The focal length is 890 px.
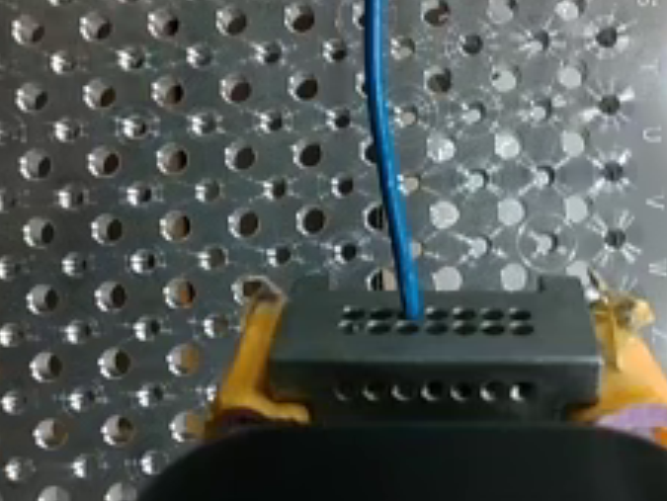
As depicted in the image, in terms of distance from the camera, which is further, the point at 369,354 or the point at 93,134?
the point at 93,134

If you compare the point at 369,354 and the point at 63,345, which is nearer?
the point at 369,354

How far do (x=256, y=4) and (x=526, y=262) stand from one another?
111 mm

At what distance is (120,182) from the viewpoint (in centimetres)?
27.4

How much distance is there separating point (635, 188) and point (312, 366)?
0.18 meters

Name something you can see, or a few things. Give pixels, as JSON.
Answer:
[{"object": "black connector", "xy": [422, 336]}, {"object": "blue cable", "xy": [386, 134]}]

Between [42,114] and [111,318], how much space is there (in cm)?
6.4

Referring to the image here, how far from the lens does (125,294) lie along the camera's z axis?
0.897 feet

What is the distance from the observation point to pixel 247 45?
0.889ft

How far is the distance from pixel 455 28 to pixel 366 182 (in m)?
0.05

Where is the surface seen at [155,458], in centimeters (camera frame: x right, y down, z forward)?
(-5.3, 6.2, 27.2)

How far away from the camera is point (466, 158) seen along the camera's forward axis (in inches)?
10.38

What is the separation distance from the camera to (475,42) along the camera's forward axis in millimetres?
266

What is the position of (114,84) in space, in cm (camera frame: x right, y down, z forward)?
(-6.4, -4.9, 27.5)

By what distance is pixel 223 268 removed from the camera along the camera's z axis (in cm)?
27.0

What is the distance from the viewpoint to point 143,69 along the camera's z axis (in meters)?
0.27

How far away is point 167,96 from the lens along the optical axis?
276mm
